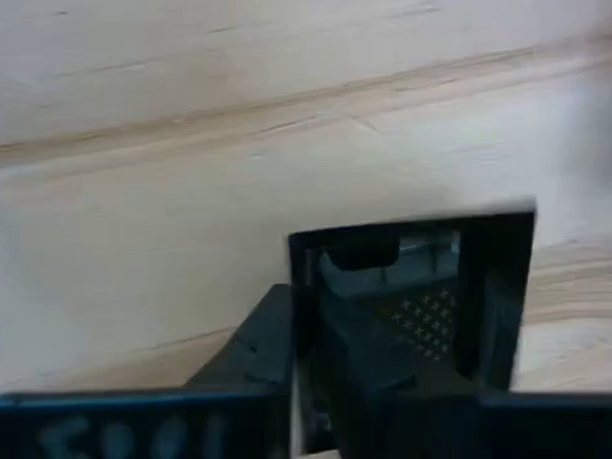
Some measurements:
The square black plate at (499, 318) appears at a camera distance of 12.2 centimeters.
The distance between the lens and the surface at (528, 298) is 13.3 centimeters.
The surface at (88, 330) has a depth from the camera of 10.0 centimeters.
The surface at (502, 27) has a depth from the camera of 10.4 centimeters.
